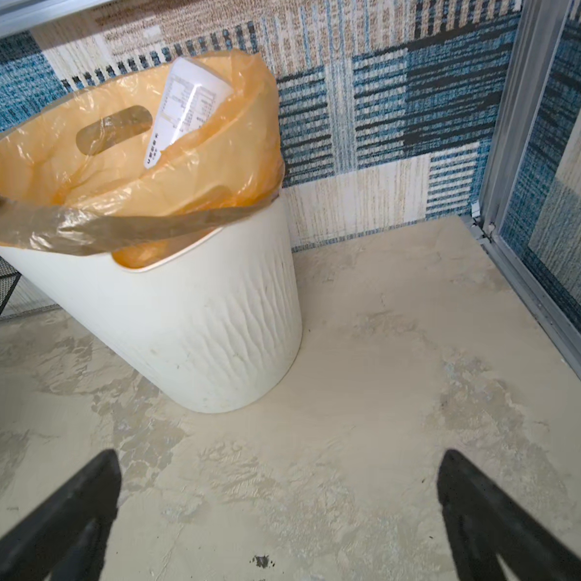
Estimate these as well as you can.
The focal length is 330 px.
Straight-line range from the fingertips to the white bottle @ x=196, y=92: 310 mm.
